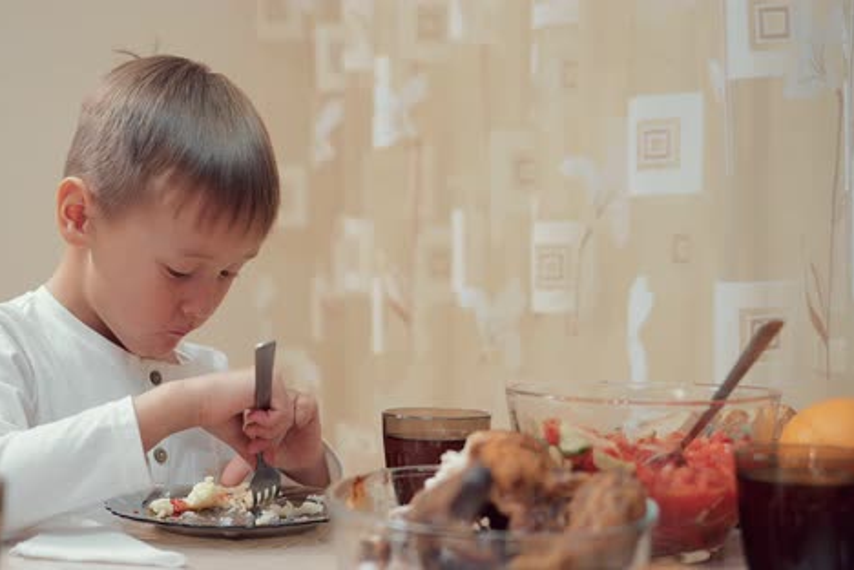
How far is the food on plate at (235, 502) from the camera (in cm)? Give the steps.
Edges: (151, 500), (326, 517)
Actual size ≈ 16.5 cm
Size in pixels = √((326 - 151)² + (517 - 500)²) = 176 px
Focal length ≈ 1080 px
Distance from the camera = focal length × actual size / size in pixels = 1080 × 16.5 / 176 = 101.2 cm
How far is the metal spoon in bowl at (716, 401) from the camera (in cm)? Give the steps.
Edges: (781, 319), (662, 464)
Actual size ≈ 15.2 cm
Size in pixels = √((781 - 662)² + (464 - 319)²) = 188 px
Distance from the camera = focal length × actual size / size in pixels = 1080 × 15.2 / 188 = 87.3 cm
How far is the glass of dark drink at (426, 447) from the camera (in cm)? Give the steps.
Edges: (381, 426), (490, 426)
Actual size ≈ 10.0 cm
Size in pixels = 490 - 381 = 109 px
Distance from the camera = focal length × actual size / size in pixels = 1080 × 10.0 / 109 = 99.1 cm
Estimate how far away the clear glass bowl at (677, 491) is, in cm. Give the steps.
Edges: (508, 411), (787, 416)
Actual size ≈ 22.0 cm
Size in pixels = √((787 - 508)² + (416 - 411)²) = 279 px
Distance from the camera = focal length × actual size / size in pixels = 1080 × 22.0 / 279 = 85.2 cm
